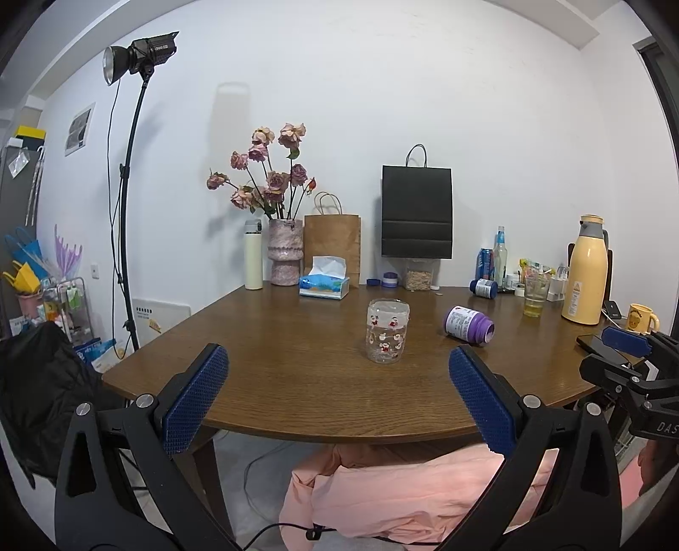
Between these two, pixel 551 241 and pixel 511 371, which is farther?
pixel 551 241

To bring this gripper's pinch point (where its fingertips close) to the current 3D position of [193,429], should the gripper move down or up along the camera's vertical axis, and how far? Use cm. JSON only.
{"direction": "down", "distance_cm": 2.2}

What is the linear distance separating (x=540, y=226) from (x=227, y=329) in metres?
1.296

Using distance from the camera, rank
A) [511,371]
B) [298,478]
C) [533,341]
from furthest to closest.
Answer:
1. [533,341]
2. [511,371]
3. [298,478]

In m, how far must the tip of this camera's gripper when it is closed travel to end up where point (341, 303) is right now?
0.601

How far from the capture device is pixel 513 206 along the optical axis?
0.938m

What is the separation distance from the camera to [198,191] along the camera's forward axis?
3.250ft

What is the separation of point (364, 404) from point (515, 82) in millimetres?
1515

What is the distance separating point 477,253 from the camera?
980 mm

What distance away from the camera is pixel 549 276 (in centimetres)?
80.6

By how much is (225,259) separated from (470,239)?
1.021m

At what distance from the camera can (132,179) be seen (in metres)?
0.984

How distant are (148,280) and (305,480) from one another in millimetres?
1213

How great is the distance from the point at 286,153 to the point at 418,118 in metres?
0.557

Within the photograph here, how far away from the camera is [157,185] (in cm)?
98.9

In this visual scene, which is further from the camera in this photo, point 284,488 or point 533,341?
point 284,488

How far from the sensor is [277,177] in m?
0.771

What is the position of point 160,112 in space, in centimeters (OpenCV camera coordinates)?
(-90.9, -80.4, 92.9)

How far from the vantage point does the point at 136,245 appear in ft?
3.401

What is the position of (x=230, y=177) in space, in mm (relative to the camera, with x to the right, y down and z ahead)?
(-444, -379, 974)

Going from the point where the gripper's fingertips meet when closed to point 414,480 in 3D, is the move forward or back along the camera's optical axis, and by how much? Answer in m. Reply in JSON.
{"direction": "forward", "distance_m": 0.070}

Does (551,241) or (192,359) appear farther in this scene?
(551,241)

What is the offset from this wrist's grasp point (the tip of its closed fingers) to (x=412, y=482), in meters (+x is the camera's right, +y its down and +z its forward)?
(0.079, 0.190, 0.067)

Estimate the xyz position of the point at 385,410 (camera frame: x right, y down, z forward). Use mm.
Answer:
(57, 169, 277)

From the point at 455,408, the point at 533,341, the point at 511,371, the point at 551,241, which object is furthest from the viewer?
the point at 551,241

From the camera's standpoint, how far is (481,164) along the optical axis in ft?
3.019

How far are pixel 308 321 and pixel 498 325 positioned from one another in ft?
1.514
